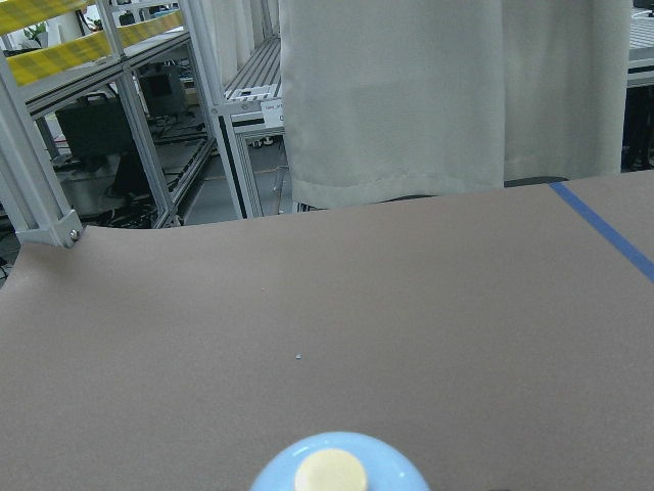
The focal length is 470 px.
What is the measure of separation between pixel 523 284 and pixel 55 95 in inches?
61.81

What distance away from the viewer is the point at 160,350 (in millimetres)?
268

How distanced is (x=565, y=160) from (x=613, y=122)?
0.413 ft

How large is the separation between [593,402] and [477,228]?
15.9 cm

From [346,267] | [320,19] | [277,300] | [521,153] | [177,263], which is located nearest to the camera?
[277,300]

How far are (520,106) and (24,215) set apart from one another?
2.761 ft

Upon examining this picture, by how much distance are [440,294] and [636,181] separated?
20.6 cm

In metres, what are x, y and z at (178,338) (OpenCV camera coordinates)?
(-0.086, 0.052, 0.275)

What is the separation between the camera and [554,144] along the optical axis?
3.096 ft

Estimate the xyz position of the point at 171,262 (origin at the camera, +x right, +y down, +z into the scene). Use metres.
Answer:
(-0.117, 0.011, 0.356)

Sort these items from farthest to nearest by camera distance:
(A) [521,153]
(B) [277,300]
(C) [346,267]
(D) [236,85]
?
1. (D) [236,85]
2. (A) [521,153]
3. (C) [346,267]
4. (B) [277,300]

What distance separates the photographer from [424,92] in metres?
0.883

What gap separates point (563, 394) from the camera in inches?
8.02

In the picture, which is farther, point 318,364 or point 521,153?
point 521,153

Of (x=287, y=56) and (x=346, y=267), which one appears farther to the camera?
(x=287, y=56)

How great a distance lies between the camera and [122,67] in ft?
6.149

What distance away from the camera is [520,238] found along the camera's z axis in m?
0.316

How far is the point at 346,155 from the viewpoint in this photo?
0.929 m

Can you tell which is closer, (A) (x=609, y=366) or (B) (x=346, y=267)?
(A) (x=609, y=366)

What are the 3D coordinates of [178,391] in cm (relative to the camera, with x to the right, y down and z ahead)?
(-7.5, 7.2, 23.8)

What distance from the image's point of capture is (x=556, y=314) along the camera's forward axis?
248 mm

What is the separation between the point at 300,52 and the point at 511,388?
762mm

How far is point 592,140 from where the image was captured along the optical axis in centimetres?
87.7
